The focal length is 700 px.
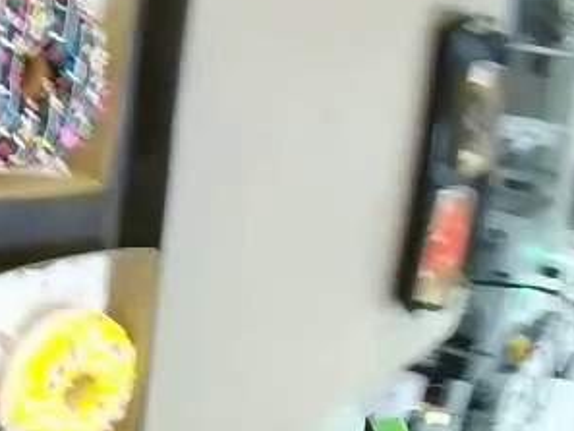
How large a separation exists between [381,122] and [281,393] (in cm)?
29.7

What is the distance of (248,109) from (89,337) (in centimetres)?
22.3

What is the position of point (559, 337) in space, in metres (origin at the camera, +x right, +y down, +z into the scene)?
(1.197, 0.516, 2.869)

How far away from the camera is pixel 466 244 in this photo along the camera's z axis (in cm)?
100.3

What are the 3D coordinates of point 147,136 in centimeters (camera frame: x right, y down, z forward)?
(-8.4, -4.9, 41.9)

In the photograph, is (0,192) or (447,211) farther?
(447,211)

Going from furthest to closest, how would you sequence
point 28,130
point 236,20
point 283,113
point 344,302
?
1. point 344,302
2. point 283,113
3. point 236,20
4. point 28,130

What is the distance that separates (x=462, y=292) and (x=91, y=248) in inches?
34.70

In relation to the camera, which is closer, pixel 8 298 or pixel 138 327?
pixel 8 298

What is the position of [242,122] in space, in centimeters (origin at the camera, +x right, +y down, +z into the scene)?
(-3.3, -7.0, 52.1)

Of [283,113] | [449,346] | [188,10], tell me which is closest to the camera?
[188,10]

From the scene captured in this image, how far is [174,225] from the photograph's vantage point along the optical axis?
48.0 cm

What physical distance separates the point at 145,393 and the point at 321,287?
0.948ft

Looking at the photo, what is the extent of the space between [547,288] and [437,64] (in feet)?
6.483

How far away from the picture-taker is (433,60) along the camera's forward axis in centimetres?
83.1

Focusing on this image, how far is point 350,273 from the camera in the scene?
2.479 ft

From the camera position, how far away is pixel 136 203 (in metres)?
0.427

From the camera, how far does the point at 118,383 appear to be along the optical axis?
1.340ft

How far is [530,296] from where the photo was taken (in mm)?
2511

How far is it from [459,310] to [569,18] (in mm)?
2680

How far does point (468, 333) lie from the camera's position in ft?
8.213

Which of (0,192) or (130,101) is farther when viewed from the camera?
(130,101)

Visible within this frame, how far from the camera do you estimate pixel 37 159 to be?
0.326 metres
